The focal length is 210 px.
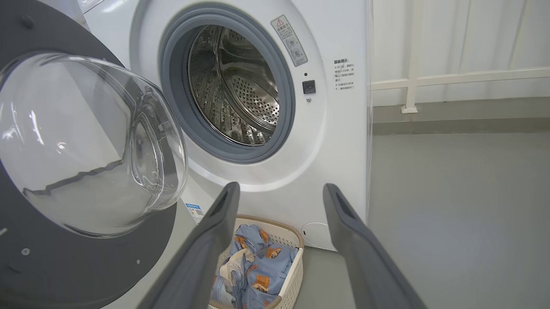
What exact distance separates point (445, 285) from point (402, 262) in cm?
9.1

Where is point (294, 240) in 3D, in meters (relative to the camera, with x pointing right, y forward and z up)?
(0.051, 0.515, -0.210)

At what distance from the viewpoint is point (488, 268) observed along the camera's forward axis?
448mm

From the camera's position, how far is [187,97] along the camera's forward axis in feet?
1.76

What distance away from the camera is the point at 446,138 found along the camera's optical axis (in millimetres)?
933

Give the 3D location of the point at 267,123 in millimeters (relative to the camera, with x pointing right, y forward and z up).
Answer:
(-23, 812, 121)

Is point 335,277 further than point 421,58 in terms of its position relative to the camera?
No

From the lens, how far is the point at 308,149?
1.420 feet

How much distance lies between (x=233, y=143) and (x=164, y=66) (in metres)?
0.24

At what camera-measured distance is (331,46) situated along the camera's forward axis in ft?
1.00

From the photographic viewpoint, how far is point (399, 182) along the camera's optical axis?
0.76 m

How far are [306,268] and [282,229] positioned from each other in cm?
12.7

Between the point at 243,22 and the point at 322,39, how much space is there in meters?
0.14

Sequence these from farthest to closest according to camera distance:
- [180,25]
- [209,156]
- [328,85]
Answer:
1. [209,156]
2. [180,25]
3. [328,85]

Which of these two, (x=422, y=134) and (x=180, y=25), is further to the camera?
(x=422, y=134)

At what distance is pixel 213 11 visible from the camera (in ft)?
1.17

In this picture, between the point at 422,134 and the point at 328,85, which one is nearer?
the point at 328,85

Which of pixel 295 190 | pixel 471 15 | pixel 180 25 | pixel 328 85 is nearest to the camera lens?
pixel 328 85

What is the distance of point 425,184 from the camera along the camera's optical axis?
0.72 metres

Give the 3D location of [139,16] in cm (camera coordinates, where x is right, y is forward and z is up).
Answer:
(-26.6, 40.8, 27.5)

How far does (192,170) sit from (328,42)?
46.6 centimetres

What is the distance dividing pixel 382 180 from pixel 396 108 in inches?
19.76

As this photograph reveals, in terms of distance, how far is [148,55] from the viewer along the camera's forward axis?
46.0 centimetres
